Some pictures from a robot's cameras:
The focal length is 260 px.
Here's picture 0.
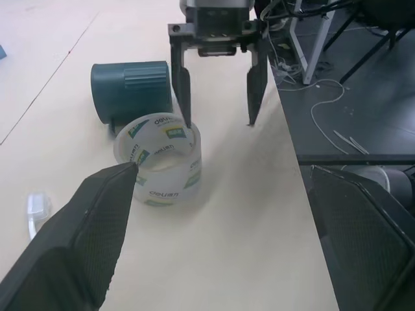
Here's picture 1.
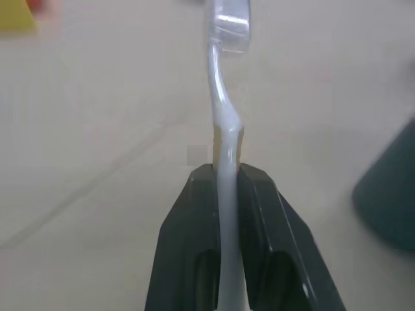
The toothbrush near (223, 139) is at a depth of 9.4 centimeters.
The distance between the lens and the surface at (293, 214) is 6.6 centimeters.
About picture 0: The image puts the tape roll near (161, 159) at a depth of 28.8 centimeters.
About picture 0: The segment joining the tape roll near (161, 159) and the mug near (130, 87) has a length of 9.5 centimeters.
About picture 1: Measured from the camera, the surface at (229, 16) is 12.6 centimeters away.
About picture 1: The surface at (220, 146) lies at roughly 9.3 centimeters from the camera.
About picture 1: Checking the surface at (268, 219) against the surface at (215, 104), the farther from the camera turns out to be the surface at (215, 104).
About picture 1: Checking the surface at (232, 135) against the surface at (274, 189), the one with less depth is the surface at (274, 189).
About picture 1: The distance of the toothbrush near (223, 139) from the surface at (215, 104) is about 2.2 centimeters.
